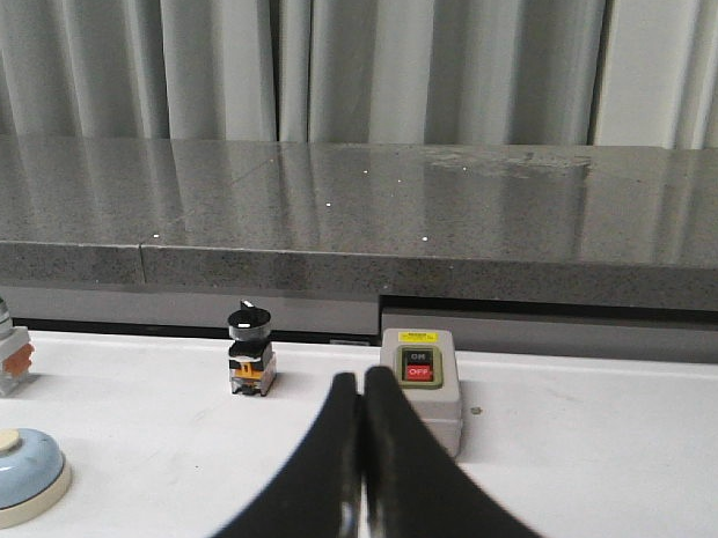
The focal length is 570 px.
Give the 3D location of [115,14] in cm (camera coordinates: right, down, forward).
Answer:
(-45.5, -47.6, 106.4)

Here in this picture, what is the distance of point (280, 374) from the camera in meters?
0.502

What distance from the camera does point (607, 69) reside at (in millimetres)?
1000

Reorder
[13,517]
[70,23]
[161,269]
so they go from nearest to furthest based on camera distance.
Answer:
[13,517] < [161,269] < [70,23]

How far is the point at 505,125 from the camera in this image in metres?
1.055

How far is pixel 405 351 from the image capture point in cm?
43.6

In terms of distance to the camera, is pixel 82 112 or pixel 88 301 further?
pixel 82 112

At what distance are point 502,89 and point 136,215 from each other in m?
0.704

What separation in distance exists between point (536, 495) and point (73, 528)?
285mm

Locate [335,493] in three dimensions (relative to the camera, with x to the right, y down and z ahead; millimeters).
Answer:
(-3, 28, 72)

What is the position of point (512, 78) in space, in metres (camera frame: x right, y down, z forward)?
(0.274, -0.341, 1.018)

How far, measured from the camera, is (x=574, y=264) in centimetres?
48.9

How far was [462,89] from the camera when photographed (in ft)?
3.548

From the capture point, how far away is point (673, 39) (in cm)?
96.7

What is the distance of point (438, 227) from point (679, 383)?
0.835ft

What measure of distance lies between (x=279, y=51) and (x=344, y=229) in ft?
1.991

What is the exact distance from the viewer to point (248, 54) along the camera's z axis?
103.6cm

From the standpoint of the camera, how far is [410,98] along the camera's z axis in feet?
3.492

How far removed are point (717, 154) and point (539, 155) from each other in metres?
0.308

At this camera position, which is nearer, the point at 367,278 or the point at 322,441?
the point at 322,441

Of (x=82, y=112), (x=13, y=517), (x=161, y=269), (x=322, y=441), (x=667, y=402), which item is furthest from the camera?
(x=82, y=112)

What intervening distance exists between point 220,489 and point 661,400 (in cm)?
34.9

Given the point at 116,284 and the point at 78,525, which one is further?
the point at 116,284
